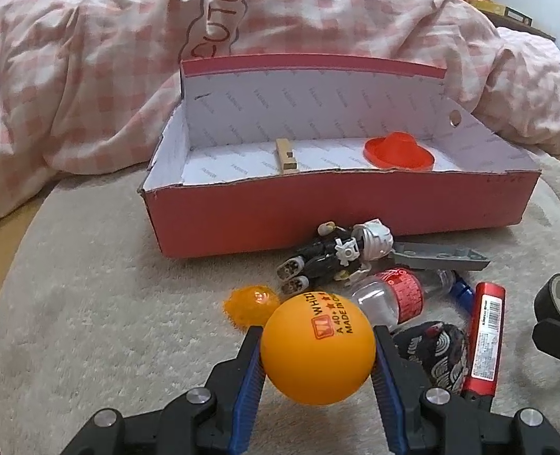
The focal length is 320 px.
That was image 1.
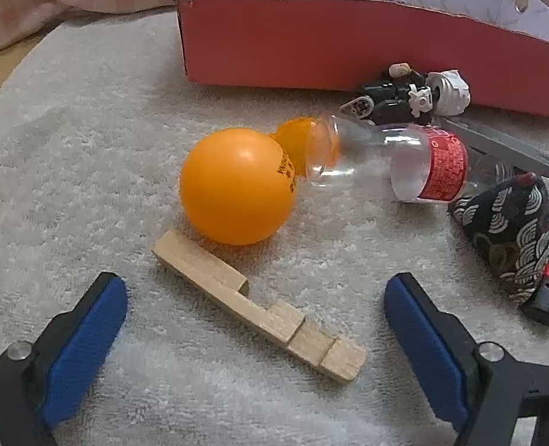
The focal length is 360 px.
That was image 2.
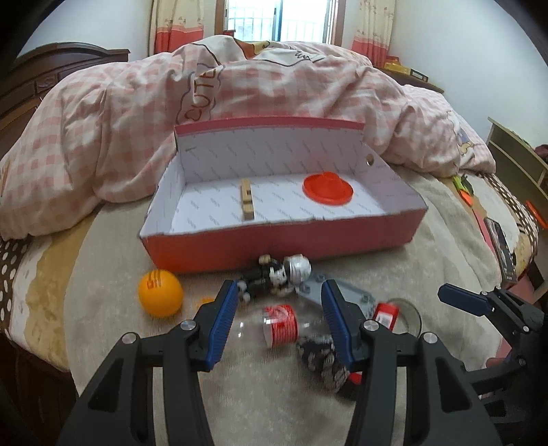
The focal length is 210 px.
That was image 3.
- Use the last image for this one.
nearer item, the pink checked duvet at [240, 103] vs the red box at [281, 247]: the red box
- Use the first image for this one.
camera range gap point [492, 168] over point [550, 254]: 4.6 cm
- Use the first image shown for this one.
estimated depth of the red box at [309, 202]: 17.8 cm
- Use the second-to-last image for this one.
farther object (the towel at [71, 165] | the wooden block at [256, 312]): the towel
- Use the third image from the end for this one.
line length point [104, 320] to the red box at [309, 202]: 13.9 cm
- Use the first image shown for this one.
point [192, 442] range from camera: 5.9 cm
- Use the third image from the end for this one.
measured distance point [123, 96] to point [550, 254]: 41.3 cm
